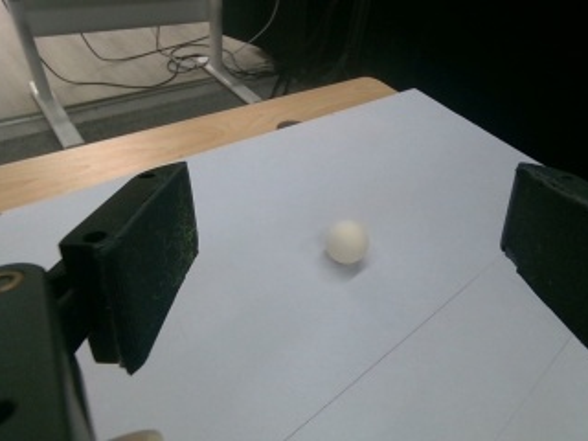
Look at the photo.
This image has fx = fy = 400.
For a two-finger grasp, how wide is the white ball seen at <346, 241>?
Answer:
About 38 mm.
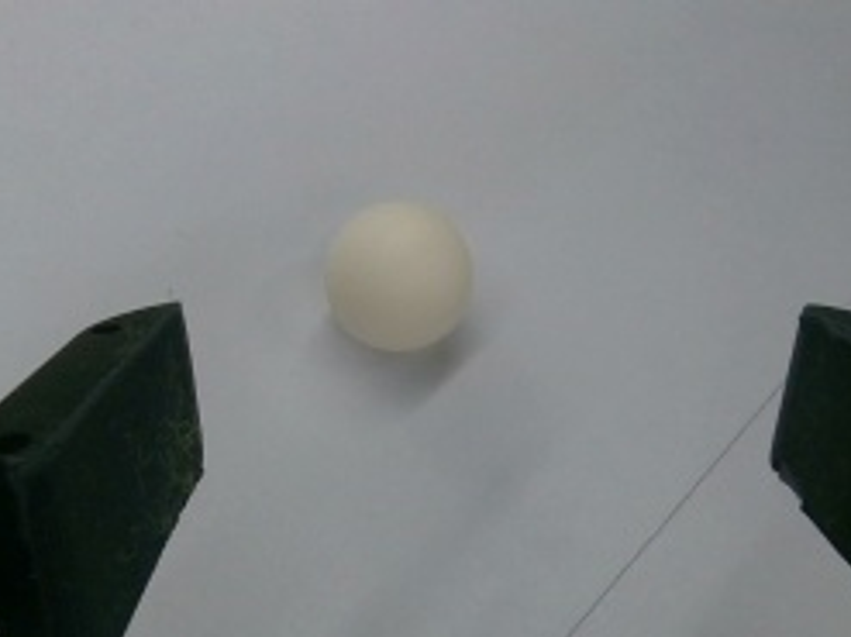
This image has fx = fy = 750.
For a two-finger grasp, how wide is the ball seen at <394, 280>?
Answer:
About 38 mm.
